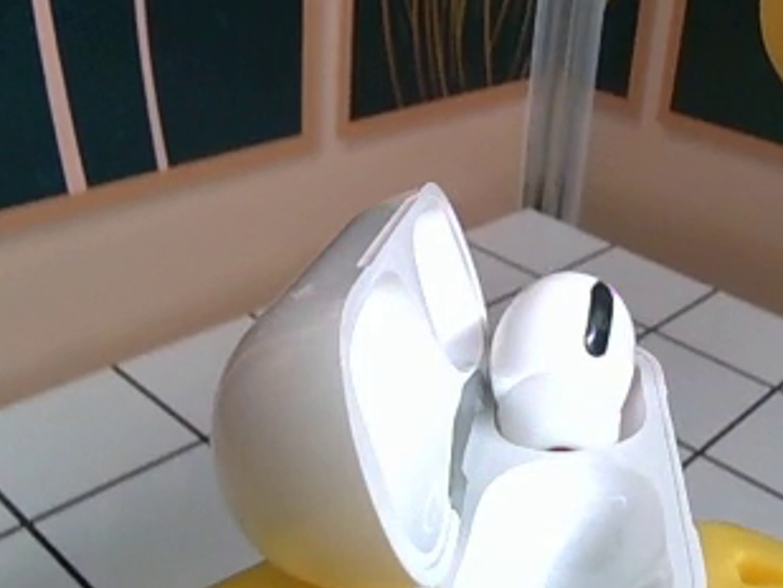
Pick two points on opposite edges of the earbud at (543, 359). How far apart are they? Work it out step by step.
Actual size ≈ 1.5 cm
Endpoints: (490, 359), (634, 359)
Size in pixels = 634 − 490 = 144 px
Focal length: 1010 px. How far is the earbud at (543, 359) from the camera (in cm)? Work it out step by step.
Depth = focal length × actual size / size in pixels = 1010 × 1.5 / 144 = 10.5 cm
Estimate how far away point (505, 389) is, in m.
0.097
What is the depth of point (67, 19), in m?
0.537
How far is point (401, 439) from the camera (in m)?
0.072
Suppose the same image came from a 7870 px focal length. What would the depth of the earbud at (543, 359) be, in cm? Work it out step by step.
Depth = focal length × actual size / size in pixels = 7870 × 1.5 / 144 = 82.0 cm
